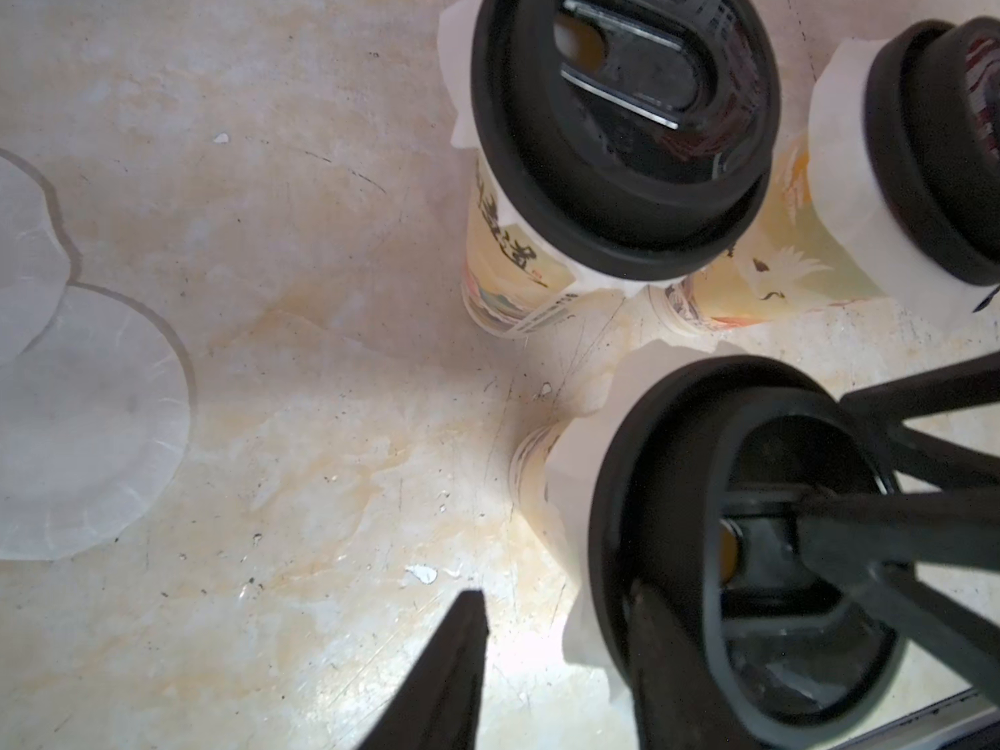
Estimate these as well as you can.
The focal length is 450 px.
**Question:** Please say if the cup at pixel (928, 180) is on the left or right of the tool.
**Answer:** Right, I think.

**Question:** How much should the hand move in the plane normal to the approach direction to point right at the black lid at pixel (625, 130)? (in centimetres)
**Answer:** Move the gripper 1.6 centimetres to the right and 8.5 centimetres up.

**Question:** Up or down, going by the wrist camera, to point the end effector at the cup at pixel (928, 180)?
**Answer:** Nudge it up.

